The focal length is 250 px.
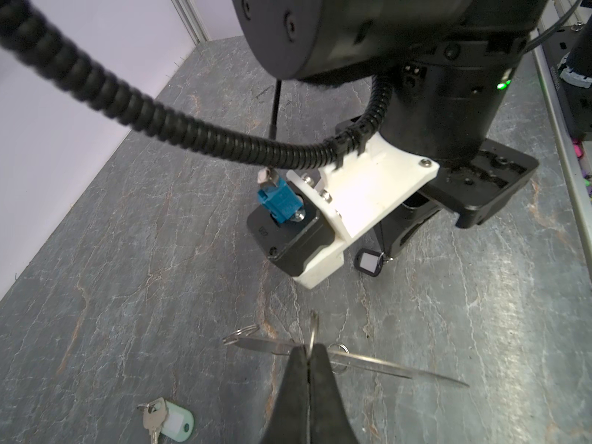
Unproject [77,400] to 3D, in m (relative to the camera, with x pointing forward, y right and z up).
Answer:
(0.278, -0.235, -0.180)

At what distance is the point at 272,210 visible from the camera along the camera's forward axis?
109mm

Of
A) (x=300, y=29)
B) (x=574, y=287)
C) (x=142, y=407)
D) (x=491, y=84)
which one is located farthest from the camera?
(x=142, y=407)

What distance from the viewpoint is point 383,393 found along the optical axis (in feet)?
0.672

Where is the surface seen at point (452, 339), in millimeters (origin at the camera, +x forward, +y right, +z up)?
(209, 133, -93)

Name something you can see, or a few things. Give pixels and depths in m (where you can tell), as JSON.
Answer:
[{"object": "white-tagged key", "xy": [165, 421], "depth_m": 0.240}, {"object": "keyring", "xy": [344, 349]}]

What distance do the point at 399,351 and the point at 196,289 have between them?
22.8 cm

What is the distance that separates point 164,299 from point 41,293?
217mm

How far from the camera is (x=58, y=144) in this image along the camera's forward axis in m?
0.461

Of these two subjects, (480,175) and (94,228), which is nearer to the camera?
(480,175)

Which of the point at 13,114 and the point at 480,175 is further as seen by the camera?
the point at 13,114

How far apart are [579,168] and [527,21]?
0.879 ft

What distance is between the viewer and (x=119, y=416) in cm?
25.7

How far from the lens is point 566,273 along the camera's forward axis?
0.680 feet

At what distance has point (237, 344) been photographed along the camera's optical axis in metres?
0.258

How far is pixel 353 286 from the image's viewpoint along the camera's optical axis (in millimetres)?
253

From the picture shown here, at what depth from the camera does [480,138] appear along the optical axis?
121mm

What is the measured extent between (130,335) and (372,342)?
0.273 meters
